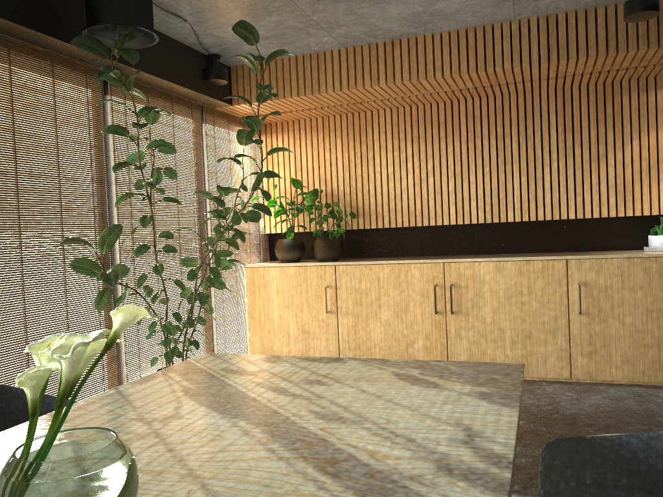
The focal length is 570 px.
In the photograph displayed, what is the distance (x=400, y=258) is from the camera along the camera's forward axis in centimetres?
674

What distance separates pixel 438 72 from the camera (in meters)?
5.56

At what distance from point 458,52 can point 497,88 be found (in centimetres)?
81

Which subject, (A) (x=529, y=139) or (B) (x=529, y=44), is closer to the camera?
(B) (x=529, y=44)

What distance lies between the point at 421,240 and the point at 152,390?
4.86 meters

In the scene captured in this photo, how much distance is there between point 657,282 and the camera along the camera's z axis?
17.9 ft

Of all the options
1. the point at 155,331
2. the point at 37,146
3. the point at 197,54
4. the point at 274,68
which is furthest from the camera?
the point at 274,68

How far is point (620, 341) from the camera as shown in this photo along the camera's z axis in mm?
5587

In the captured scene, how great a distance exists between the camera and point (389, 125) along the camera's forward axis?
690 centimetres

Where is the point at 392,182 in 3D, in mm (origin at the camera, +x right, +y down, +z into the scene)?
(737, -799, 6915)

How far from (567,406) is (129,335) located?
3.88 metres

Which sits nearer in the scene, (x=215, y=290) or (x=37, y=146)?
(x=37, y=146)

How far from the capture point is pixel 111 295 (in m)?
4.91

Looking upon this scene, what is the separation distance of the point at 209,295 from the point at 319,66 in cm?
261

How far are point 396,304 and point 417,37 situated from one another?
2.78m

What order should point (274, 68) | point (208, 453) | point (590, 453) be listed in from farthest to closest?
point (274, 68) > point (590, 453) > point (208, 453)

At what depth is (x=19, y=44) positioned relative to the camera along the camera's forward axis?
405 cm

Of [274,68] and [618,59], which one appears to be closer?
[618,59]

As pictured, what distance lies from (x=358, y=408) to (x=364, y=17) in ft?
12.8

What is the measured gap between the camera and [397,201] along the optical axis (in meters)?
6.91

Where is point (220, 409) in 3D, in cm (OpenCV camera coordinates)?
(-44, 64, 228)

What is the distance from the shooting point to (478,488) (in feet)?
4.90

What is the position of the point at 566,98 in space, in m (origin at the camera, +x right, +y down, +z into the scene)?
(2.54, -1.63, 6.22)
